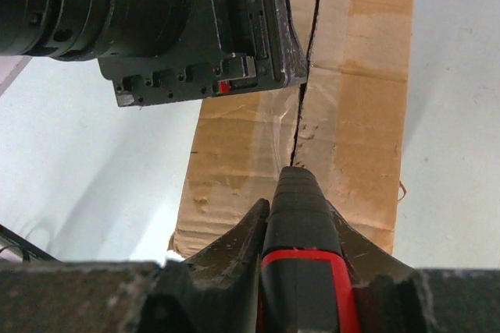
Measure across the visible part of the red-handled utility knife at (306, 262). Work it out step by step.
Physical size ≈ 2.0 cm
Endpoints: (260, 268), (343, 258)
Size in the image = √((343 − 260)² + (268 − 258)²) = 84 px
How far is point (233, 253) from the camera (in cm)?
8.9
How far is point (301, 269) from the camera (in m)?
0.08
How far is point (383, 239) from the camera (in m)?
0.19
